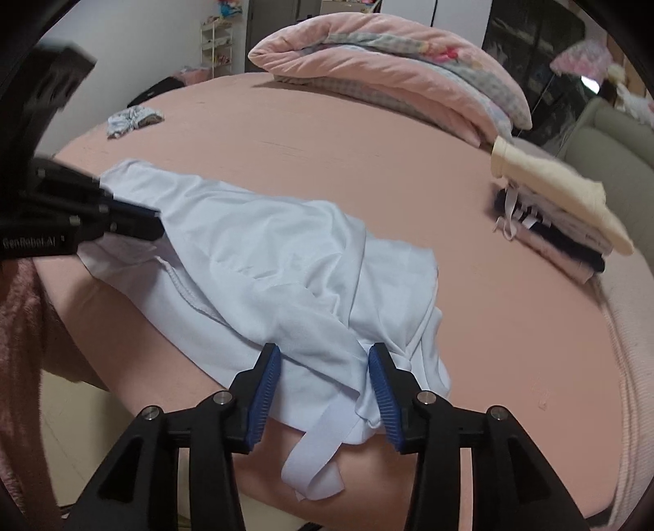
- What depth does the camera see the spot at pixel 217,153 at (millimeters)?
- Estimated at 303 mm.
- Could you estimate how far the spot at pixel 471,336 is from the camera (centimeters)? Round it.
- Around 17 cm.
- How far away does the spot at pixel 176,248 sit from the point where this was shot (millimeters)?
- Around 147 mm.
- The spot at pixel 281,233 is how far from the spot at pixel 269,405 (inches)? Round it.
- ~5 in
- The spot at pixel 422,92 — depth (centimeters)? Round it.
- 49 cm, roughly.
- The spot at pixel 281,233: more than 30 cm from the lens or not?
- no
